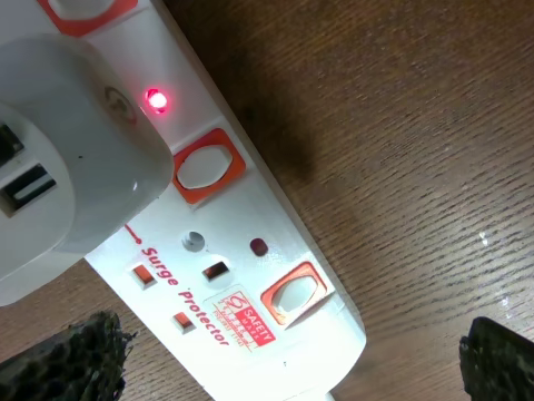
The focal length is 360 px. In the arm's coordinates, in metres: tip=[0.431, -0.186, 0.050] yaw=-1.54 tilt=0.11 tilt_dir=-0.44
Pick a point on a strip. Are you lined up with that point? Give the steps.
Strip: pixel (245, 277)
Where the gripper would land: (292, 270)
Error right in the picture: about -0.017 m
Error up in the picture: about -0.001 m
Picture right, in the arm's axes = (cos(yaw), sin(yaw)) = (cos(-1.54), sin(-1.54)) = (0.031, -1.000)
Picture up, in the arm's axes = (-sin(yaw), cos(yaw)) = (1.000, 0.031)
Move = error right * picture right + error up * picture up = -0.017 * (0.031, -1.000) + (-0.001) * (1.000, 0.031) = (-0.002, 0.017) m
Target = tip + move = (0.431, -0.186) + (-0.002, 0.017) = (0.429, -0.169) m
Distance to move = sqrt((-0.002)^2 + 0.017^2) = 0.017 m
Lined up (within 0.02 m)? 0.017 < 0.02, so yes
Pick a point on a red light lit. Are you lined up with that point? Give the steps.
Red light lit: pixel (154, 100)
Where the gripper would land: (292, 270)
Error right in the picture: about -0.040 m
Error up in the picture: about 0.057 m
Picture right, in the arm's axes = (cos(yaw), sin(yaw)) = (cos(-1.54), sin(-1.54)) = (0.031, -1.000)
Picture up, in the arm's axes = (-sin(yaw), cos(yaw)) = (1.000, 0.031)
Move = error right * picture right + error up * picture up = -0.040 * (0.031, -1.000) + 0.057 * (1.000, 0.031) = (0.056, 0.042) m
Target = tip + move = (0.431, -0.186) + (0.056, 0.042) = (0.487, -0.144) m
Distance to move = sqrt(0.056^2 + 0.042^2) = 0.070 m
Lined up (within 0.02 m)? 0.070 >= 0.02, so no
